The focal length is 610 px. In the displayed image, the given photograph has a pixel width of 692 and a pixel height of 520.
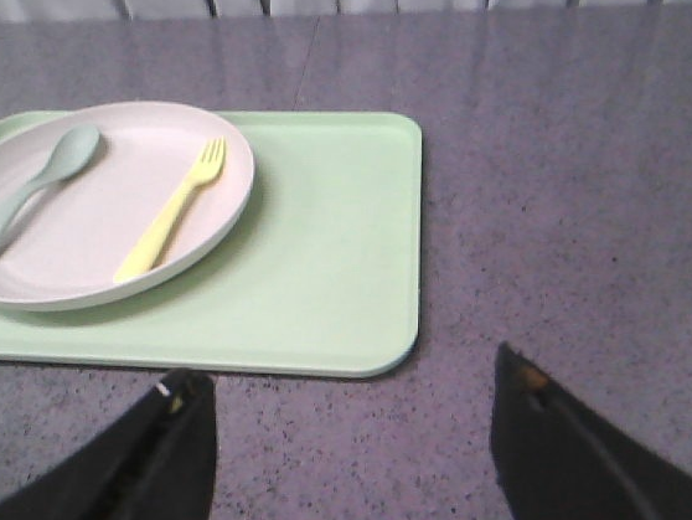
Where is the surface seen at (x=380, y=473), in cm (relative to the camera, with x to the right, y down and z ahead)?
(1.6, 10.3, 30.1)

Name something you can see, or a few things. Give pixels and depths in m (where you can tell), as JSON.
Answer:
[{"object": "spoon", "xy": [30, 188], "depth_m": 0.458}, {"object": "tray", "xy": [330, 256], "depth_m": 0.406}, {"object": "plate", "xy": [93, 281]}]

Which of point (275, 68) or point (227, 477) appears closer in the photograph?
point (227, 477)

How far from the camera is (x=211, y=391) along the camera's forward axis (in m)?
0.116

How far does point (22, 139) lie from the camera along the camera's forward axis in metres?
0.483

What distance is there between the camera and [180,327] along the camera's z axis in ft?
1.214

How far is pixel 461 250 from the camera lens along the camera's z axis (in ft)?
1.330

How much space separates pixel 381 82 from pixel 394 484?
38.8 centimetres

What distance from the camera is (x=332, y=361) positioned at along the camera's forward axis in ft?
1.130

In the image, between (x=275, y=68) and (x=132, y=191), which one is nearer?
(x=132, y=191)

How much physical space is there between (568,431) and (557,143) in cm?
43.6

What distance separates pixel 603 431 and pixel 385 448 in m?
0.235

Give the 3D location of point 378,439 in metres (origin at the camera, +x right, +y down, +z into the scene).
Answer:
(0.017, 0.091, 0.313)

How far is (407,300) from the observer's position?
1.222 ft

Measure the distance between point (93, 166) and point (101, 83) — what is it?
6.03 inches

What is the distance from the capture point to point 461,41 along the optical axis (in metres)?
0.624

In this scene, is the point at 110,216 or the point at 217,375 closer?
the point at 217,375

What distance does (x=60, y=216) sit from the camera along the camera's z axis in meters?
0.449
